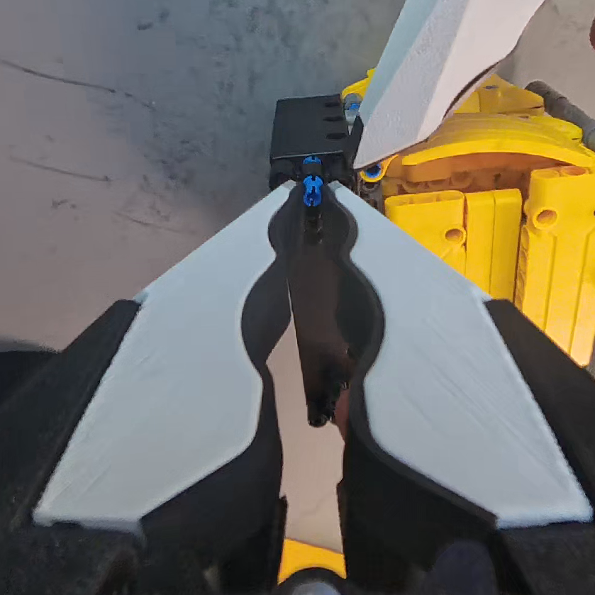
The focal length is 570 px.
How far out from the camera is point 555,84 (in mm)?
227

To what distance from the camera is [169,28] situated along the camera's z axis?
19.8 cm

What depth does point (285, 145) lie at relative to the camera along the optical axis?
0.16 meters

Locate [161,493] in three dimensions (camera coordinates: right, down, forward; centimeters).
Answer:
(-1.5, 2.2, 6.9)

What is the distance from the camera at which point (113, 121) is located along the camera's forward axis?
0.711 ft

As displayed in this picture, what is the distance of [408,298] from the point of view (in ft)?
0.31

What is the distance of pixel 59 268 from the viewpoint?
0.835ft

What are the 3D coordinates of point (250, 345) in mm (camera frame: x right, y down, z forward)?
(-7, 7, 91)

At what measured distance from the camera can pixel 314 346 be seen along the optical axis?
16.9cm

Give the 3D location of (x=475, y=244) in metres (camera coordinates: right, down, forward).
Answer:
(0.053, -0.017, 0.165)

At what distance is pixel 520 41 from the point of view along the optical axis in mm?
215

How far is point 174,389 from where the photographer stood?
3.18 inches
